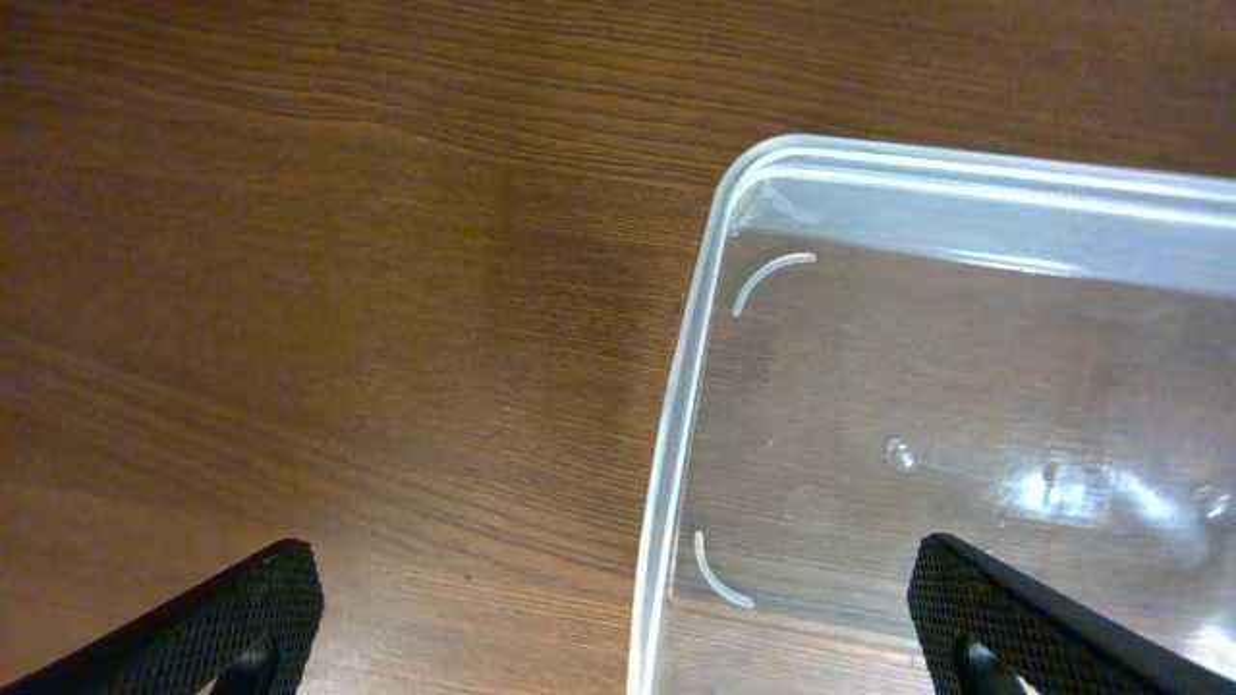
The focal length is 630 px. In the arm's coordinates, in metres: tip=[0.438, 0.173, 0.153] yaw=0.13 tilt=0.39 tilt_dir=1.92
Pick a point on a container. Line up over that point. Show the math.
Container: at (955, 373)
Going straight down, the gripper lands at: (654, 403)
Offset right in the image ≈ 0.119 m
Offset up in the image ≈ 0.015 m
Image right, in the arm's axes = (cos(yaw), sin(yaw)) = (cos(0.13), sin(0.13)) = (0.992, 0.130)
Image up, in the arm's axes = (-sin(yaw), cos(yaw)) = (-0.130, 0.992)
Move = offset right * image right + offset up * image up = 0.119 * (0.992, 0.130) + 0.015 * (-0.130, 0.992) = (0.116, 0.030) m
Goal = tip + move = (0.438, 0.173) + (0.116, 0.030) = (0.554, 0.203) m
Length of the move = sqrt(0.116^2 + 0.030^2) = 0.120 m
Lined up to begin with (within 0.02 m)? 0.120 >= 0.02, so no
